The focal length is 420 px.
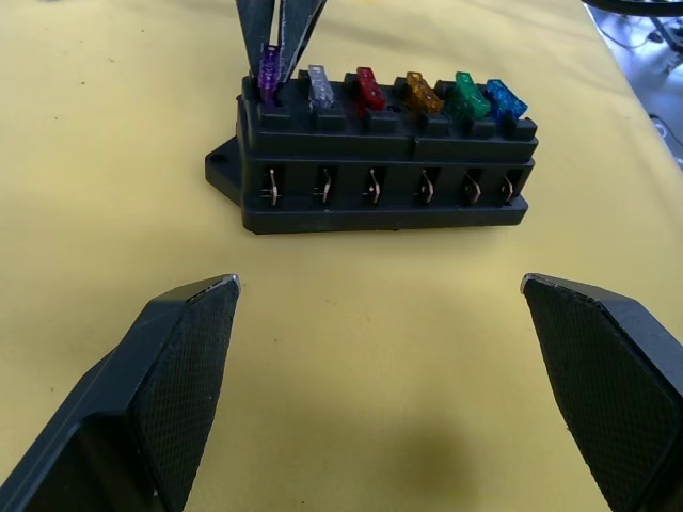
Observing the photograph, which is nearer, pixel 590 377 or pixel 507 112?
pixel 590 377

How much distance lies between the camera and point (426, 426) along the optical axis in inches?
4.22

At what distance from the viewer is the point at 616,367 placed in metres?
0.069

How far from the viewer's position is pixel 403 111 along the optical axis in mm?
141

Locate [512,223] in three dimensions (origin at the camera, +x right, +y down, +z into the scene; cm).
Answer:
(6.5, -1.1, 15.9)

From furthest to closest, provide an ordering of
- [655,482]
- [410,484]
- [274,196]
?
[274,196] → [410,484] → [655,482]

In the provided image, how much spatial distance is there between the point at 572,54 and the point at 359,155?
8.95 inches

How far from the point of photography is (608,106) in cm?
24.3

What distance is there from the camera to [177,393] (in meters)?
0.067

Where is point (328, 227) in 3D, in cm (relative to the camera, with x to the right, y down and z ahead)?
(-0.4, -0.8, 13.9)

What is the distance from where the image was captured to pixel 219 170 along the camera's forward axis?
0.138 metres

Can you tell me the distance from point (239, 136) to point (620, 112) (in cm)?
22.6

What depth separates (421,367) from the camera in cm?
11.7

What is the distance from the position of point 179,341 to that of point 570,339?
7.2cm

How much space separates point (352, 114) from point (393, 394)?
0.279 feet

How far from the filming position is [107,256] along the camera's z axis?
118 millimetres

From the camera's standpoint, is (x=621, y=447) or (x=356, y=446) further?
(x=356, y=446)

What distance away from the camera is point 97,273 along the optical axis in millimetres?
113

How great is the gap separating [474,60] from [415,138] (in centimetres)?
13.7

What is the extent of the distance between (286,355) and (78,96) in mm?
125

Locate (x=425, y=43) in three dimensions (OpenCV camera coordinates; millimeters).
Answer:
(48, -118, 234)

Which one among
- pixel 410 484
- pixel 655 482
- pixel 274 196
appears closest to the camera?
pixel 655 482
